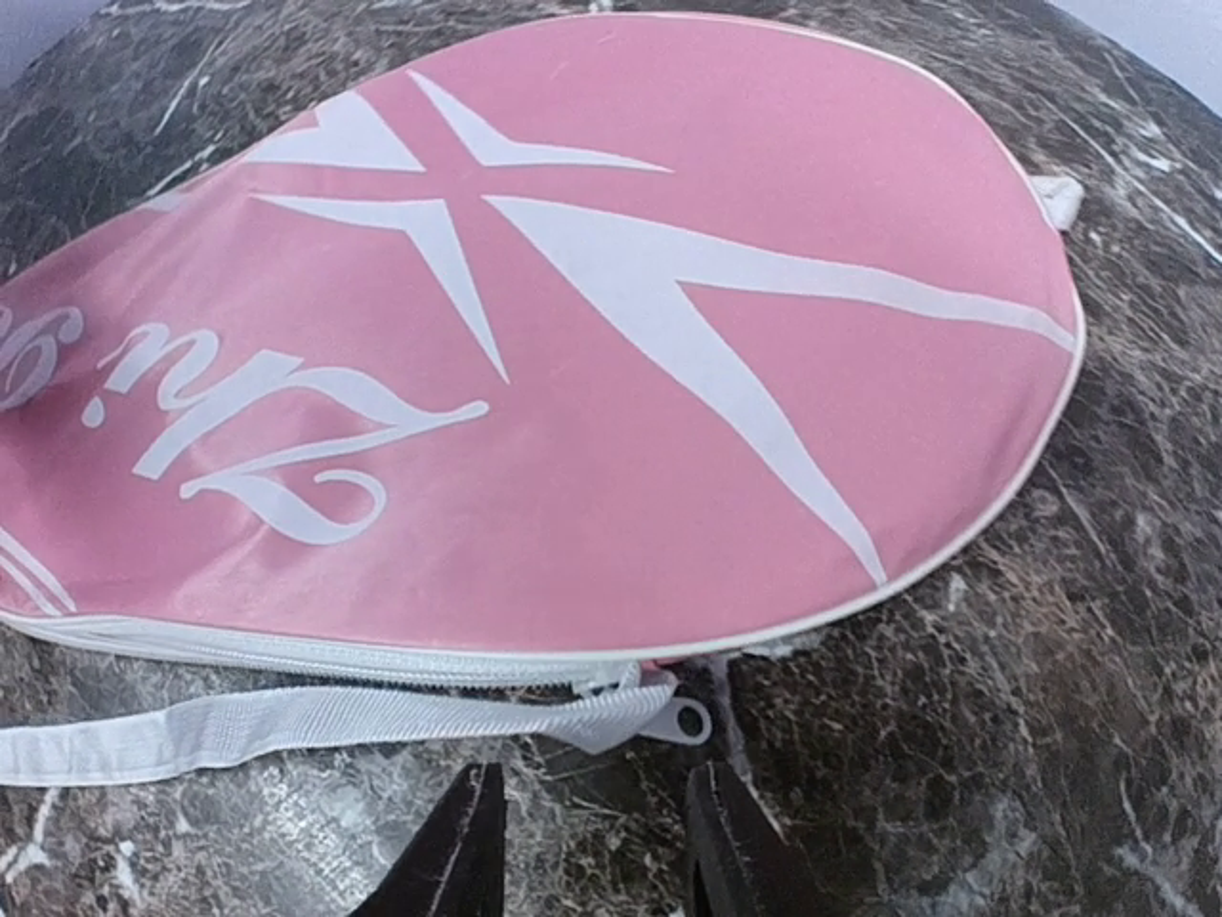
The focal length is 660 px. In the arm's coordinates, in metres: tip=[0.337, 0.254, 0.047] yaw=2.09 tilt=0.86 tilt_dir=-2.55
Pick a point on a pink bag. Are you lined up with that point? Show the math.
Pink bag: pixel (569, 362)
Going straight down, the gripper lands at: (611, 776)
Gap right in the image ~ -0.009 m
Gap up in the image ~ 0.096 m
Image right, in the arm's axes = (cos(yaw), sin(yaw)) = (cos(2.09), sin(2.09)) = (-0.496, 0.868)
Image up, in the arm's axes = (-sin(yaw), cos(yaw)) = (-0.868, -0.496)
Move = gap right * image right + gap up * image up = -0.009 * (-0.496, 0.868) + 0.096 * (-0.868, -0.496) = (-0.079, -0.055) m
Target = tip + move = (0.337, 0.254) + (-0.079, -0.055) = (0.258, 0.199) m
Distance to move = sqrt((-0.079)**2 + (-0.055)**2) = 0.096 m
Lined up (within 0.02 m)? 0.096 >= 0.02, so no
